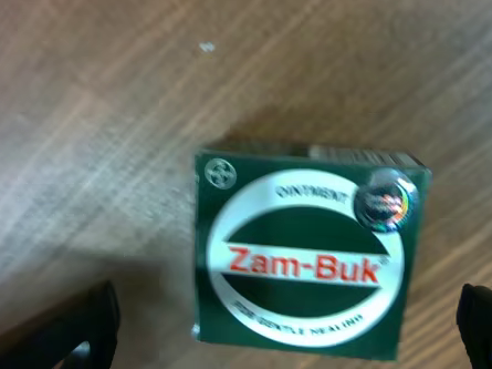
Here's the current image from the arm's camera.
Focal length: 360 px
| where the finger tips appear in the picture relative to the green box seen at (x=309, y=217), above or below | below |
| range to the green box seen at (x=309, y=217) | 0.10 m |
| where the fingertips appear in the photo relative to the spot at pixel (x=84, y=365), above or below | above |
